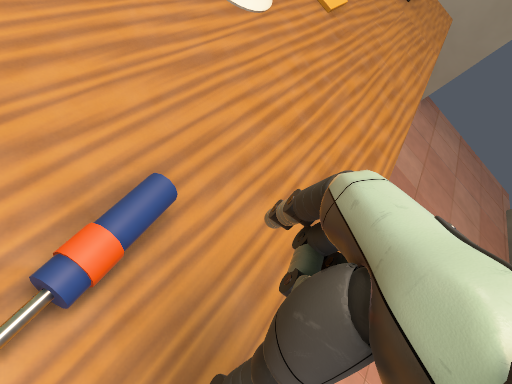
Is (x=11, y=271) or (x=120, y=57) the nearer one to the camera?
(x=11, y=271)

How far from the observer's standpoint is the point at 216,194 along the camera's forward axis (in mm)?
354

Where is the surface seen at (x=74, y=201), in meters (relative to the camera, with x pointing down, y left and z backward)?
(0.008, 0.147, -0.269)

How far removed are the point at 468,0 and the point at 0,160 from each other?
311.4 cm

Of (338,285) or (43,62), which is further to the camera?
(43,62)

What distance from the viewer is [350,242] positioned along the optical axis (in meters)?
0.107

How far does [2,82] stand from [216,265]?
0.241 meters

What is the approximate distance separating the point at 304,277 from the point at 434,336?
9.3 cm

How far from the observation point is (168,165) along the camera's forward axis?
0.335m

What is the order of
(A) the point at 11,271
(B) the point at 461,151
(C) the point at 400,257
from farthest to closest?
(B) the point at 461,151
(A) the point at 11,271
(C) the point at 400,257

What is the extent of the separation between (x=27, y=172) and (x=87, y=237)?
0.266ft

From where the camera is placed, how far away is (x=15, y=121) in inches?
10.60

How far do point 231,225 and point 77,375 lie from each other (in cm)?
18.0

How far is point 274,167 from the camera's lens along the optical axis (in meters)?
0.426

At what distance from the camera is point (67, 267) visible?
0.711ft

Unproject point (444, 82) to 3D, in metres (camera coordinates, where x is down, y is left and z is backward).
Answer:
(-0.919, -1.581, -2.785)

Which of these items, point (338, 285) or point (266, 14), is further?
point (266, 14)

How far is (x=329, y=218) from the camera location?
0.406 ft

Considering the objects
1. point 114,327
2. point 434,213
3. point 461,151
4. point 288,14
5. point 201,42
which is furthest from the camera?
point 461,151

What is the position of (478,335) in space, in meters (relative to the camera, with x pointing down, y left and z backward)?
(0.028, -0.043, -0.064)

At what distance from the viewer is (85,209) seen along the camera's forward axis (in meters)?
0.271

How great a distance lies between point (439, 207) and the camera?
2.423 meters

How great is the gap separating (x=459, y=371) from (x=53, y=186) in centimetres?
28.7
